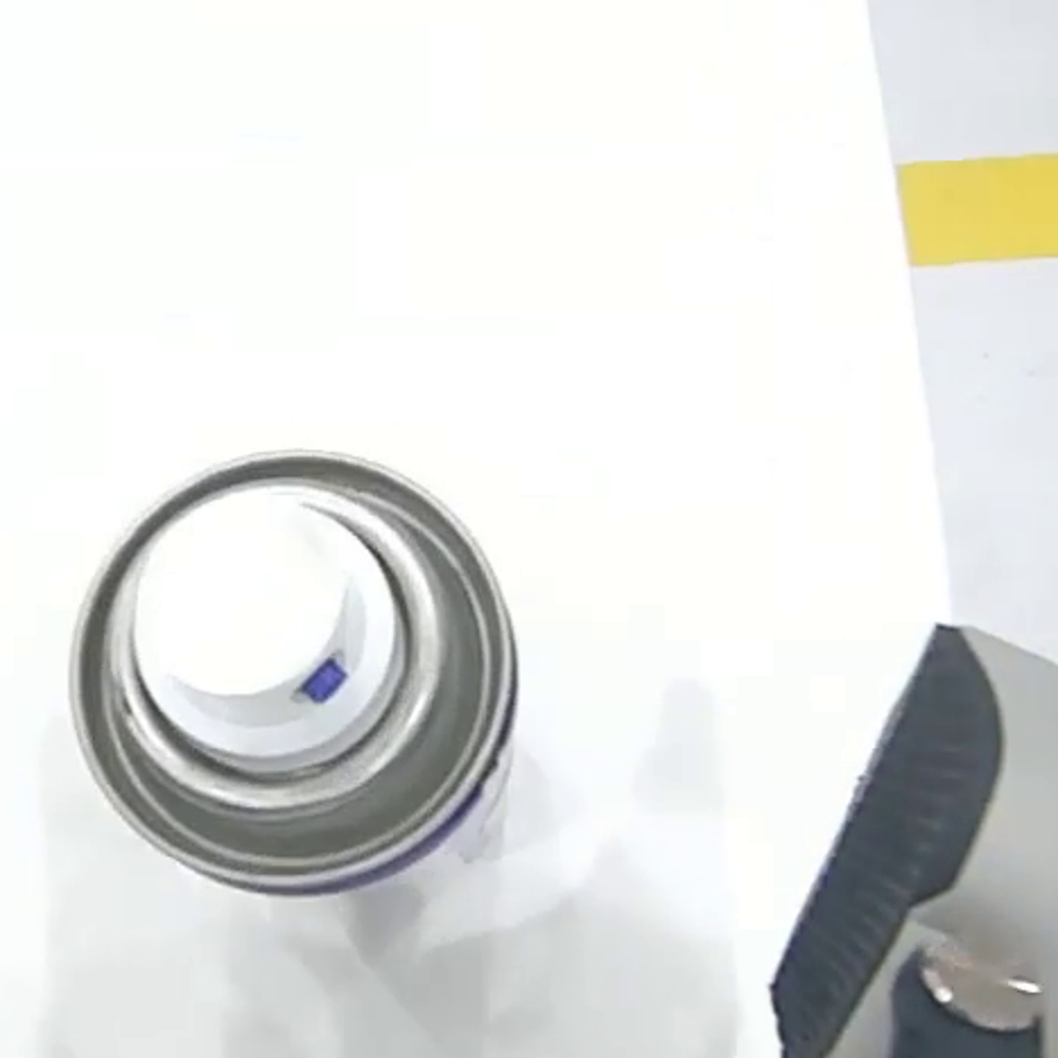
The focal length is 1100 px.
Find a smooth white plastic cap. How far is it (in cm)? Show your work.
Location: (261, 631)
Edges: (132, 606), (397, 651)
Span in the image = sqrt((397 - 132)^2 + (651 - 606)^2) = 269 px
True span ≈ 2.2 cm
Distance from the camera = focal length * true span / span in the image = 1100 * 2.2 / 269 = 9.0 cm
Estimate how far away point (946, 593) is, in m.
0.20
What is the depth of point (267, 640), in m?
0.09
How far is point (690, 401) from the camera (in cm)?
20.6
